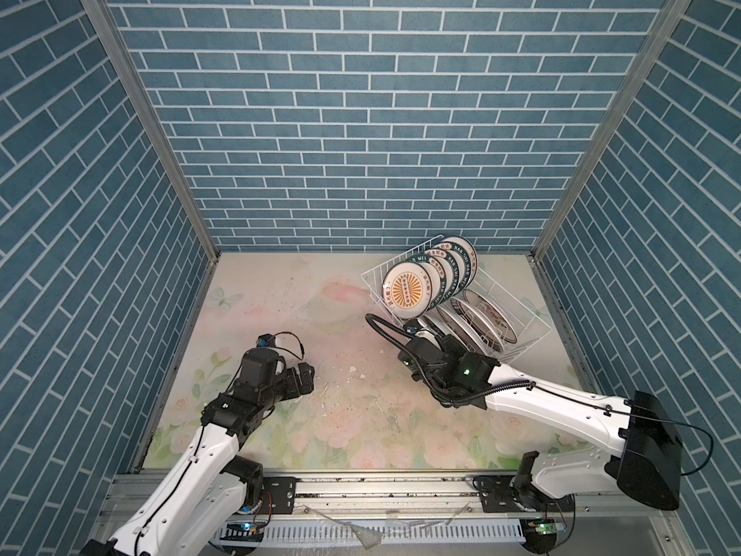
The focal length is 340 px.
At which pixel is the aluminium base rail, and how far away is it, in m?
(274, 493), 0.747 m
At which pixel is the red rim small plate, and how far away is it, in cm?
(474, 265), 102.9 cm
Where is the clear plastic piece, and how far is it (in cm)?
(367, 537), 70.0 cm
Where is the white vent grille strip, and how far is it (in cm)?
(493, 531), 71.5 cm
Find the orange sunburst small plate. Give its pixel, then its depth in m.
(407, 288), 1.035 m
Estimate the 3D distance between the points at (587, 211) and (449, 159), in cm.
44.0
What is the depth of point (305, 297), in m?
1.10
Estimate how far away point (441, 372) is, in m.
0.60
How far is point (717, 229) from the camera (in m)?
0.64
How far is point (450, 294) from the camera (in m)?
1.02
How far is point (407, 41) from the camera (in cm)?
76.5
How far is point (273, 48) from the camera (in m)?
0.78
